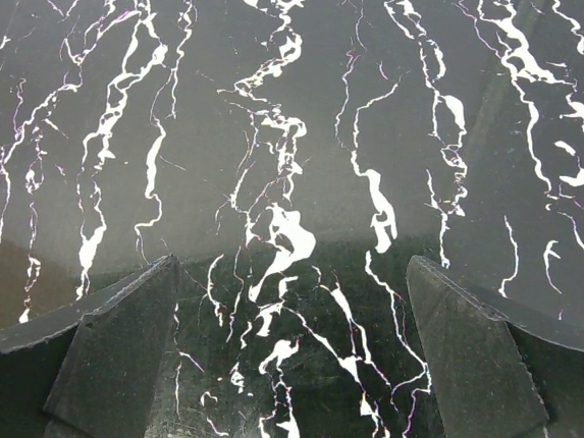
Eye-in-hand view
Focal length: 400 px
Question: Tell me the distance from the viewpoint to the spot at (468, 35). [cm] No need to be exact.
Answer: About 27 cm from the camera.

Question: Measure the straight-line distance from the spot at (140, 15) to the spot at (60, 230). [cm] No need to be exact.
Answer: ~20 cm

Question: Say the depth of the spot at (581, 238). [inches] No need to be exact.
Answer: About 8 in from the camera.

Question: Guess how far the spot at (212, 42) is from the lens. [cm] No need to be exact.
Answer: It's roughly 31 cm from the lens.

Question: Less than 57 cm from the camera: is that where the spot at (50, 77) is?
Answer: Yep.

